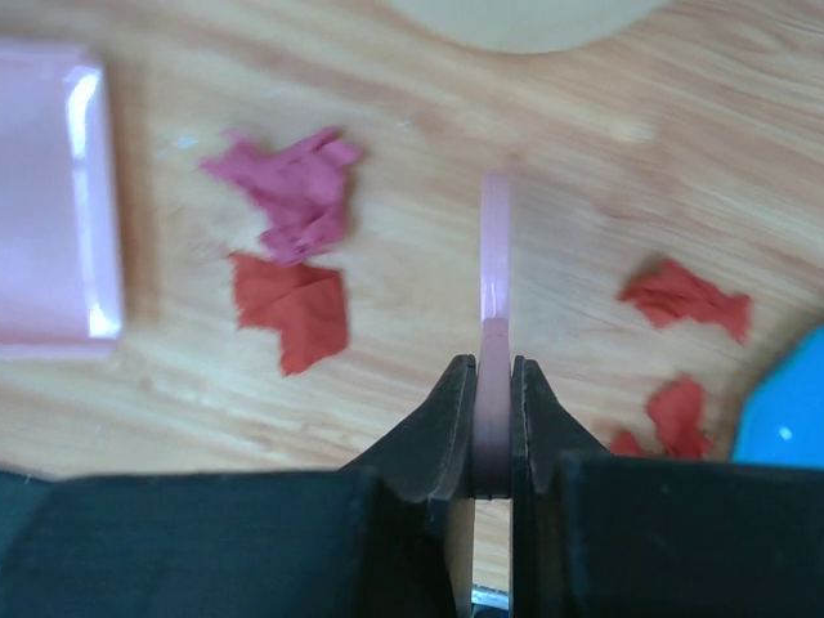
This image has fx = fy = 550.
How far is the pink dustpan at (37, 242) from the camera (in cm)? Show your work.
Physical size ≈ 16.5 cm
Endpoints: (37, 43), (37, 355)
Size in the image = 355 − 43 = 312 px
Depth = focal length × physical size / size in the image = 550 × 16.5 / 312 = 29.1 cm
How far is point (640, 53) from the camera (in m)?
0.292
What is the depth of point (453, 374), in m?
0.127
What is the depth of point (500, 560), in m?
0.349
